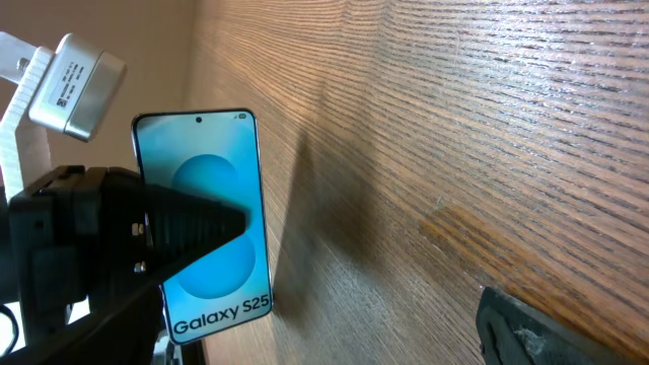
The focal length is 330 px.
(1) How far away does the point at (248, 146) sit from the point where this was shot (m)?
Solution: 0.200 m
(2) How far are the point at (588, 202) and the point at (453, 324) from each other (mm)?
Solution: 55 mm
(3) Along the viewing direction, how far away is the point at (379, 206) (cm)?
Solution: 14.2 cm
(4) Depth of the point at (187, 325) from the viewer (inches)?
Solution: 7.9 in
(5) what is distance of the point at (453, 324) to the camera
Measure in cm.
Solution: 10.7 cm
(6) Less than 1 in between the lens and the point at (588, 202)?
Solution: nope
